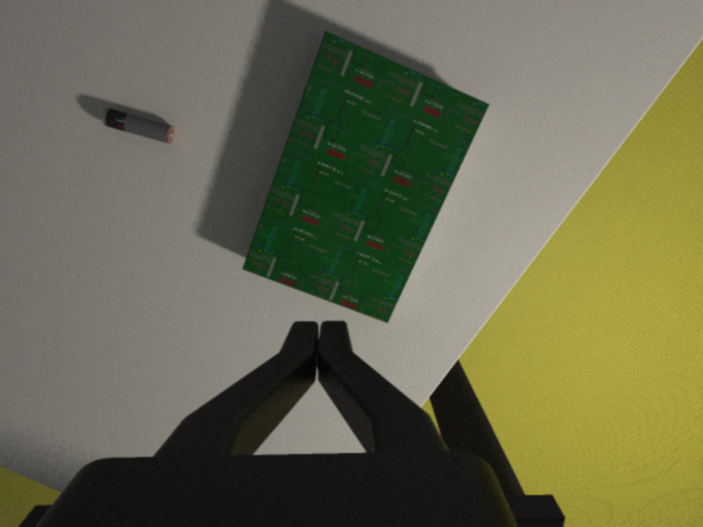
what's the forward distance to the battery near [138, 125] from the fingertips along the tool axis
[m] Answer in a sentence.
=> Projected onto the approach axis, the distance from the fingertips to the battery near [138, 125] comes to 0.210 m.
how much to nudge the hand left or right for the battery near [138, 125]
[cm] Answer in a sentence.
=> In the left-right direction, the battery near [138, 125] is displaced from the claw by 14.9 cm left.
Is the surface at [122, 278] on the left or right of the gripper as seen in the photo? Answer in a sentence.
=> Relative to the gripper, the surface at [122, 278] is on the left.
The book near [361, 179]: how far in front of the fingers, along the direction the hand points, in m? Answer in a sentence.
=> Depth-wise, along the approach, the book near [361, 179] lies in front of the fingers by 0.195 m.
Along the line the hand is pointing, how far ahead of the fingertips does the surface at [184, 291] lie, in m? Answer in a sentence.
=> In the pointing direction, the distance still to close between the jaws and the surface at [184, 291] is 0.222 m.
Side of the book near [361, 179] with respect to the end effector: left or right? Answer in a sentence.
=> For alignment with the book near [361, 179], the direction of travel is right.
